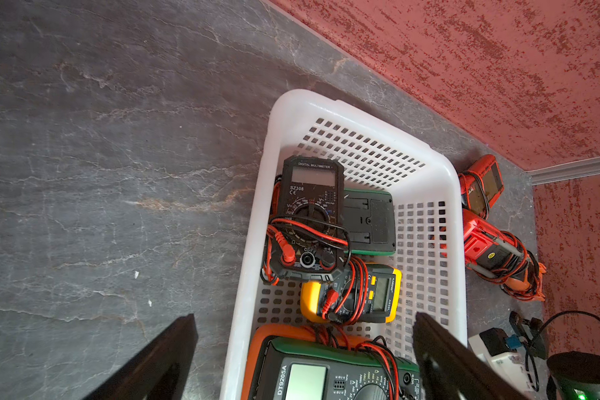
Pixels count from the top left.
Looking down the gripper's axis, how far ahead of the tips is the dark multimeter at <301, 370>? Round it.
Around 5 centimeters.
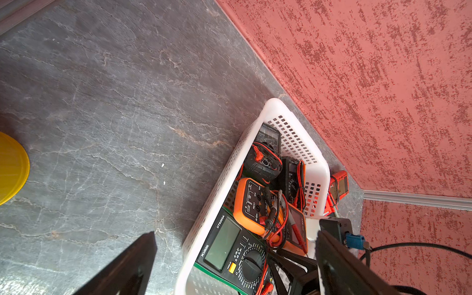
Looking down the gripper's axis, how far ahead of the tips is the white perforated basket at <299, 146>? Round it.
Around 29 centimeters.
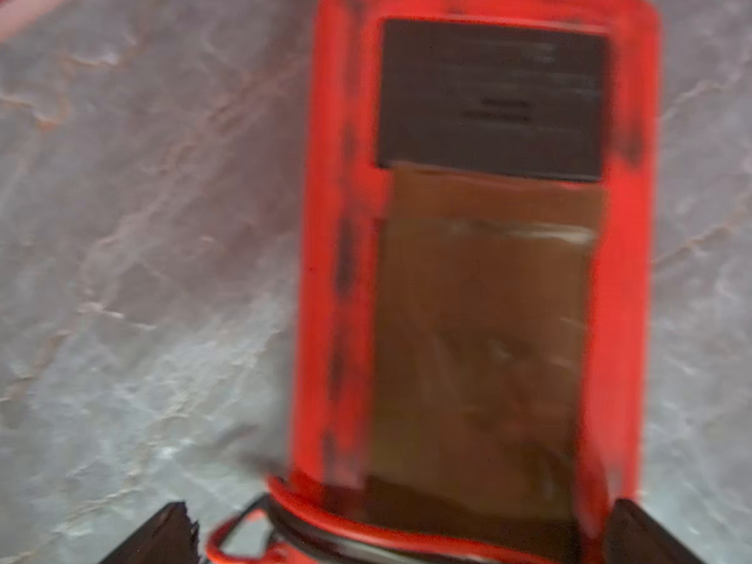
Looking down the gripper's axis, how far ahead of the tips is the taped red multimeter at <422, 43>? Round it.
Around 4 centimeters.
